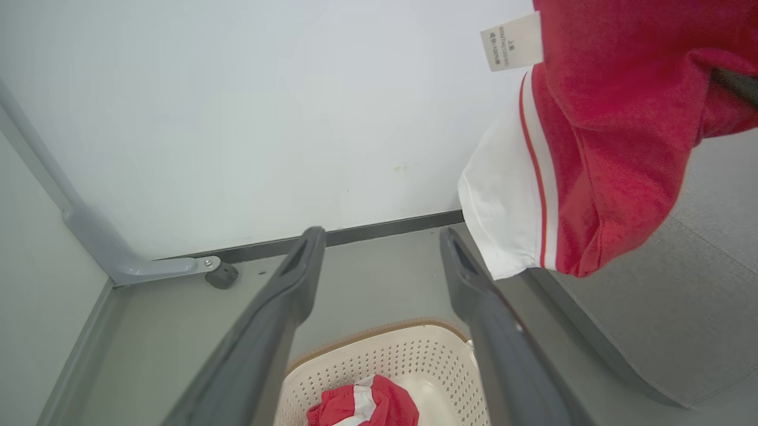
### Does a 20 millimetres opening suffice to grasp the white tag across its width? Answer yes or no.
no

